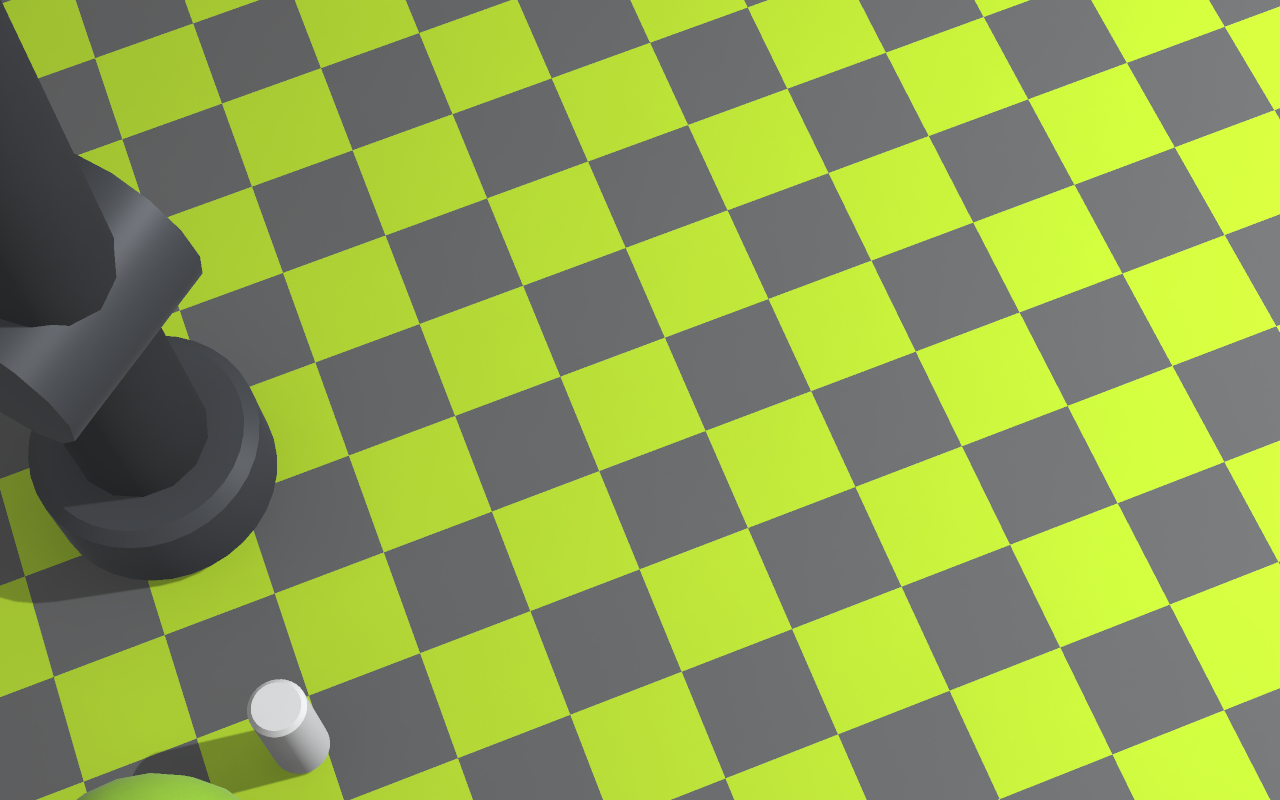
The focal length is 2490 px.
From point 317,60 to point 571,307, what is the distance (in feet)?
0.450

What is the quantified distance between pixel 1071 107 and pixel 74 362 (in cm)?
35.7

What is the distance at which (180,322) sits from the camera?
835 millimetres

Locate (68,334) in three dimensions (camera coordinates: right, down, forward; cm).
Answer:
(-15.4, -1.8, 67.0)

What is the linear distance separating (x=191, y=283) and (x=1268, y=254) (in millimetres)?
351

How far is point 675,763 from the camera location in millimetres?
755

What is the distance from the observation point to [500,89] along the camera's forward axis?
865mm

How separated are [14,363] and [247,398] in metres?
0.129

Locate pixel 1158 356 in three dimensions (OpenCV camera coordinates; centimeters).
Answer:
(16.7, -1.4, 80.2)

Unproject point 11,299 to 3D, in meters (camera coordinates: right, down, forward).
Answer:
(-0.164, -0.026, 0.650)

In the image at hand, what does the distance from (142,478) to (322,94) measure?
6.97 inches

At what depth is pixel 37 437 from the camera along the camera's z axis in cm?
78.0

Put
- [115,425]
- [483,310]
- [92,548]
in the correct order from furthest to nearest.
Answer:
1. [483,310]
2. [92,548]
3. [115,425]

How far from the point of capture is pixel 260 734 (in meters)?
0.730

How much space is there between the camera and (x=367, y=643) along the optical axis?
30.68 inches

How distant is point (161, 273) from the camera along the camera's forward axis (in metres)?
0.687

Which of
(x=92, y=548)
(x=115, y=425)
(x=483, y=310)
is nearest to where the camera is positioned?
(x=115, y=425)

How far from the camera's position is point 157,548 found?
30.23 inches

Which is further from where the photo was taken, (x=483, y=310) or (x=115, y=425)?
(x=483, y=310)

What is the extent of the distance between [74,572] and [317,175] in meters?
0.161

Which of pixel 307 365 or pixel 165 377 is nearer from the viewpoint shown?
pixel 165 377

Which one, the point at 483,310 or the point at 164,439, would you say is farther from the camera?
the point at 483,310

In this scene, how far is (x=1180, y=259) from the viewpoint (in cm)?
81.6
